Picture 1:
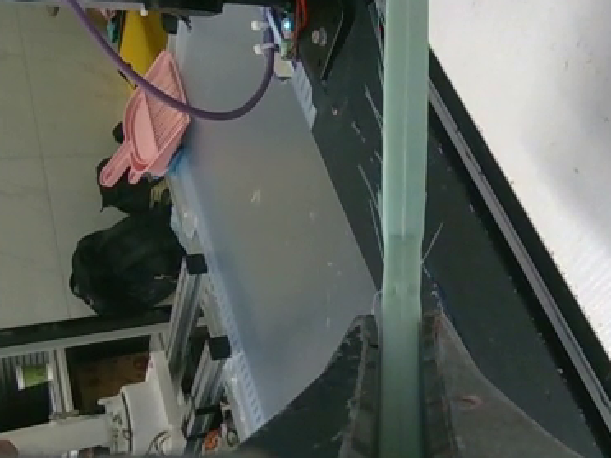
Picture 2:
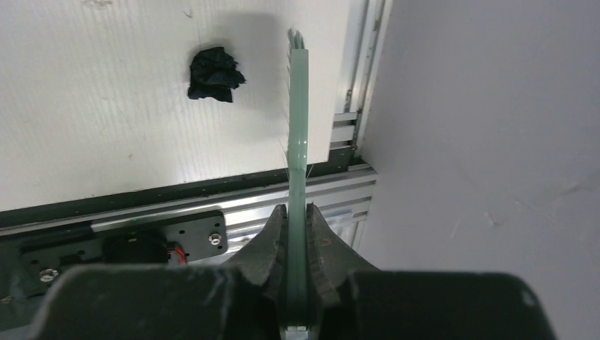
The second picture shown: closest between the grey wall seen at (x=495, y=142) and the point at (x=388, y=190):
The grey wall seen at (x=495, y=142).
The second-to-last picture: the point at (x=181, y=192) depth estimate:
105 cm.
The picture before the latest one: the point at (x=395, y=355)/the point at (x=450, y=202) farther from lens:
The point at (x=450, y=202).
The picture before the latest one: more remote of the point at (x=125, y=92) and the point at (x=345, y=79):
The point at (x=125, y=92).
